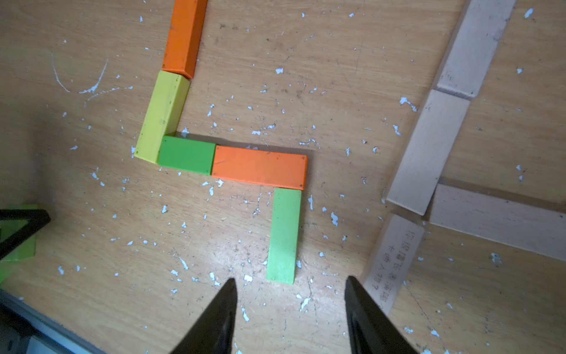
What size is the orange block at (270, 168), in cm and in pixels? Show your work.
Real span ≈ 8.8 cm
Endpoints: (213, 161), (305, 173)
Span in pixels = sqrt((305 - 213)^2 + (173 - 161)^2) = 93 px
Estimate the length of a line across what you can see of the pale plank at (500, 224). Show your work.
Real span ≈ 2.9 cm
Endpoints: (496, 241), (507, 200)
Span in pixels = sqrt((507 - 496)^2 + (241 - 200)^2) = 42 px
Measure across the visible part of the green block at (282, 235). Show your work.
Real span ≈ 2.4 cm
Endpoints: (270, 234), (297, 237)
Span in pixels = sqrt((297 - 270)^2 + (237 - 234)^2) = 27 px
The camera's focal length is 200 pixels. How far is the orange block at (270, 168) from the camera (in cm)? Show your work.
Depth = focal length * real span / span in pixels = 200 * 8.8 / 93 = 18.9 cm
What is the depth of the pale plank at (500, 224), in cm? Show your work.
Depth = focal length * real span / span in pixels = 200 * 2.9 / 42 = 13.8 cm
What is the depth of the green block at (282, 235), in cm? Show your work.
Depth = focal length * real span / span in pixels = 200 * 2.4 / 27 = 17.8 cm
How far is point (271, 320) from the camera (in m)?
0.18
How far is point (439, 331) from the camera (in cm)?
15.3
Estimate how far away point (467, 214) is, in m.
0.14
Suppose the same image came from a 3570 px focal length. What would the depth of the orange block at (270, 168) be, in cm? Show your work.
Depth = focal length * real span / span in pixels = 3570 * 8.8 / 93 = 337.8 cm
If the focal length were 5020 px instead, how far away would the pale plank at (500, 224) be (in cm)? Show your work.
Depth = focal length * real span / span in pixels = 5020 * 2.9 / 42 = 346.6 cm
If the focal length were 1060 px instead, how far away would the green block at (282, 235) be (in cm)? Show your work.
Depth = focal length * real span / span in pixels = 1060 * 2.4 / 27 = 94.2 cm
